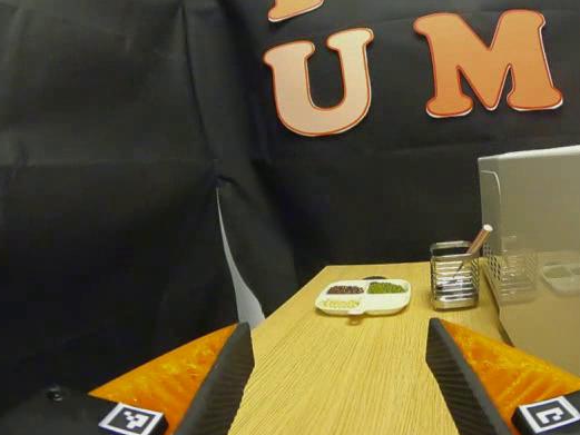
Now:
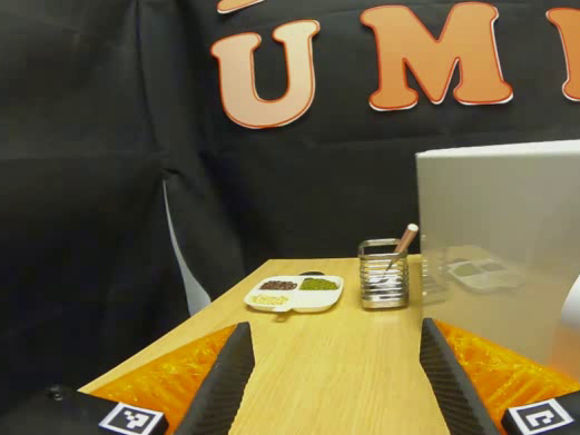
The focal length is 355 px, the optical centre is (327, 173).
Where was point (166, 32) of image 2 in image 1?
[214, 41]
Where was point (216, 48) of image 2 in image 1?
[269, 56]
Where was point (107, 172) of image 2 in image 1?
[162, 179]
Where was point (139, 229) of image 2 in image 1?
[194, 236]
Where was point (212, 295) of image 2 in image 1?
[265, 301]
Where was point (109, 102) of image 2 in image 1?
[162, 109]
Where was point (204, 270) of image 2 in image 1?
[256, 278]
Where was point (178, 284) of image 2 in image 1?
[229, 292]
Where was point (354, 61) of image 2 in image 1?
[409, 69]
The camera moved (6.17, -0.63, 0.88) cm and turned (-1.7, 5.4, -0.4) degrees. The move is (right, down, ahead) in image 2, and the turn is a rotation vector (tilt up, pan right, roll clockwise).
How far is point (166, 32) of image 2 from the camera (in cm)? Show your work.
Same point in image 1: (214, 41)
Lens distortion: too large to triangulate
Depth by eye ~ 94.4 cm
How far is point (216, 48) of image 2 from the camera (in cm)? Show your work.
Same point in image 1: (269, 56)
Lens distortion: too large to triangulate
Depth by eye ~ 91.5 cm
